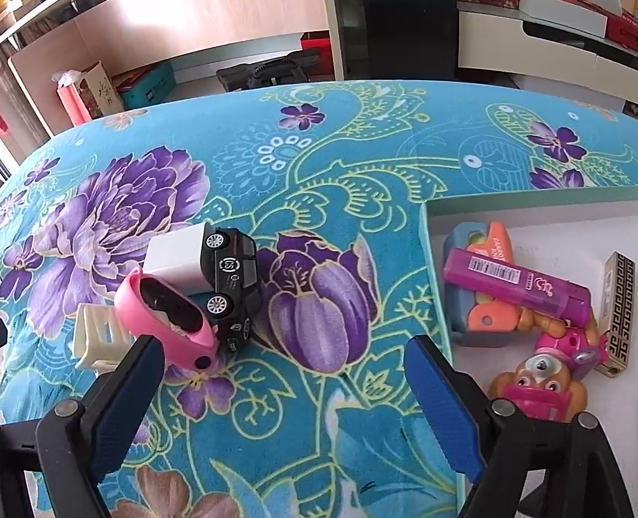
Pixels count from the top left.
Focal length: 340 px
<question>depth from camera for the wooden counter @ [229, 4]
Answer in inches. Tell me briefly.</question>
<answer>The camera sees the wooden counter @ [229, 4] at a depth of 39.7 in.</answer>
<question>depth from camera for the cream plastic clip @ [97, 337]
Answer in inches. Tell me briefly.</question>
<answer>The camera sees the cream plastic clip @ [97, 337] at a depth of 5.0 in.</answer>
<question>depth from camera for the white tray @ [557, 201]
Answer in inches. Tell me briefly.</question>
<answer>The camera sees the white tray @ [557, 201] at a depth of 7.2 in.</answer>
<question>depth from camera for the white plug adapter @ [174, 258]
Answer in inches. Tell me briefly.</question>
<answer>The camera sees the white plug adapter @ [174, 258] at a depth of 7.3 in.</answer>
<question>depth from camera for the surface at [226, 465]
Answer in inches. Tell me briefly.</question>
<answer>The camera sees the surface at [226, 465] at a depth of 5.4 in.</answer>
